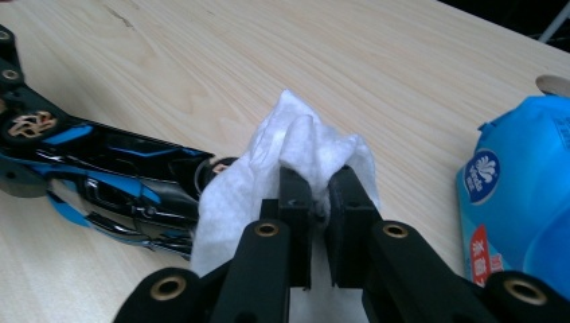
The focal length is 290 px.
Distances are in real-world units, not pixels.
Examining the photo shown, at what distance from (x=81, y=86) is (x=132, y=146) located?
0.145 m

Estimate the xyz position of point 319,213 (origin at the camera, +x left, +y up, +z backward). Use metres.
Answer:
(-0.010, -0.016, -0.088)

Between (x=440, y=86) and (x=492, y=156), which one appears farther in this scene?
(x=440, y=86)

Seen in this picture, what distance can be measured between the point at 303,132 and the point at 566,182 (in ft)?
0.408

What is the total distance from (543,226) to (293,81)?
19.7cm

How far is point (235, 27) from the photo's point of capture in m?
0.310

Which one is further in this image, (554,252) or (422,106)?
(422,106)

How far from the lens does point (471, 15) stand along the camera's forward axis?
36.7 centimetres

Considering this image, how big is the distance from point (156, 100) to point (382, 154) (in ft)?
0.591

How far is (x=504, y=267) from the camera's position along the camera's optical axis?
129 mm

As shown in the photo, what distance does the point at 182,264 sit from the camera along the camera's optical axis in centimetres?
15.6

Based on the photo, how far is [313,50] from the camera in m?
0.292

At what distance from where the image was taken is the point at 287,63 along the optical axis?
275mm

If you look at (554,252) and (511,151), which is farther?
(511,151)

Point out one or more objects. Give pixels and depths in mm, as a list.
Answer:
- crumpled white tissue [296,155]: 88 mm

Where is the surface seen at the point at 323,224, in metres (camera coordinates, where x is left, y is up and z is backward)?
(-0.012, -0.019, -0.088)

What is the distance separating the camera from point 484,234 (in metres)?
0.146

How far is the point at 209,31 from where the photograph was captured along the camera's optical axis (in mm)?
301
